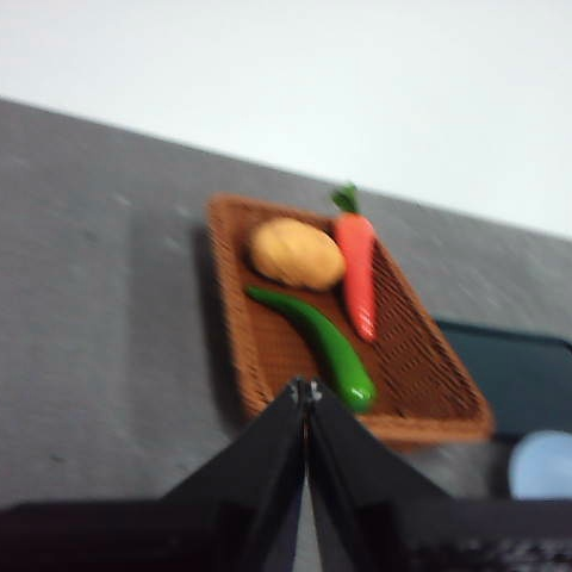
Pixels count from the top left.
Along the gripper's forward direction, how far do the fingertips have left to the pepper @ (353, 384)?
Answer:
About 24.8cm, forward only.
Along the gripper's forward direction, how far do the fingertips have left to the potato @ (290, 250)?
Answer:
About 37.2cm, forward only.
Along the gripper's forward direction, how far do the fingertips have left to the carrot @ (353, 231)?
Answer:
About 42.4cm, forward only.
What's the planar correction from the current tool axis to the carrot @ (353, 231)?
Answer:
It's 4.7cm to the right and 6.7cm down in the gripper's frame.
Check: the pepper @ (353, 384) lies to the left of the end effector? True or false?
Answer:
false
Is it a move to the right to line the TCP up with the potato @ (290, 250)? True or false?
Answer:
false
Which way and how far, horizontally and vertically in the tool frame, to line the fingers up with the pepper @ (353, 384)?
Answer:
The alignment correction needed for the pepper @ (353, 384) in the tool frame is 3.5cm to the right and 13.9cm down.
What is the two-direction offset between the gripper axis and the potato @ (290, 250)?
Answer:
The sideways and vertical offset from the gripper's axis to the potato @ (290, 250) is 1.5cm to the left and 7.2cm down.
